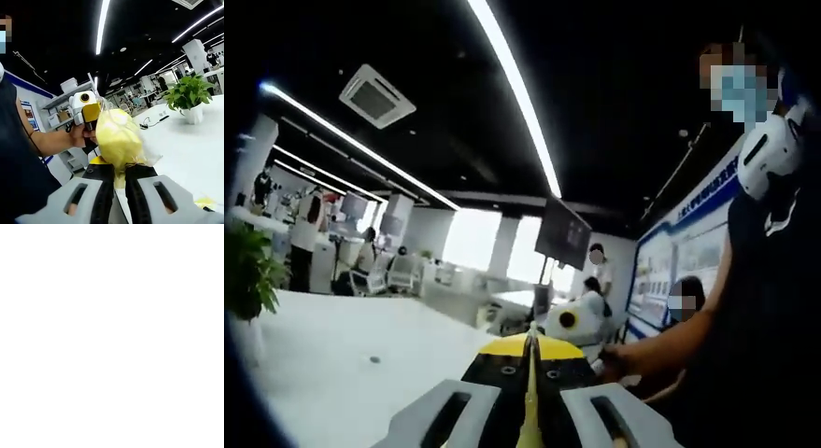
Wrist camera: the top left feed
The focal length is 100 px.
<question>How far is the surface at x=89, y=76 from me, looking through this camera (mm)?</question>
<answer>About 2097 mm from the camera.</answer>
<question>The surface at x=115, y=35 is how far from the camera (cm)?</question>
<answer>Close to 219.7 cm.</answer>
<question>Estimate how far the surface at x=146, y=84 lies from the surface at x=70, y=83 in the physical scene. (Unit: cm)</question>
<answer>Around 466.0 cm.</answer>
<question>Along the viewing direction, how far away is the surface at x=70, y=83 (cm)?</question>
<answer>Roughly 219.9 cm.</answer>
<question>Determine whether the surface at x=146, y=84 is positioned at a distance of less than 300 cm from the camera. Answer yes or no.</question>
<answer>No.</answer>
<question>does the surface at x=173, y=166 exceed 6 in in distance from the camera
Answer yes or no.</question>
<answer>Yes.</answer>
